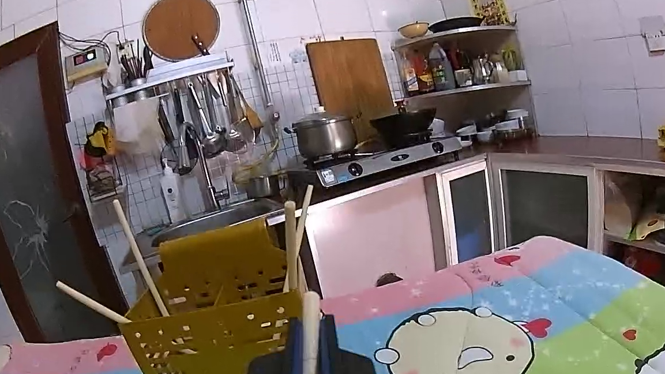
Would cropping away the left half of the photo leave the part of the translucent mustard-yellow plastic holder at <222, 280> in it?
No.

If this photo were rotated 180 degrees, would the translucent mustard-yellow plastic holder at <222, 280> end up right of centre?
Yes.

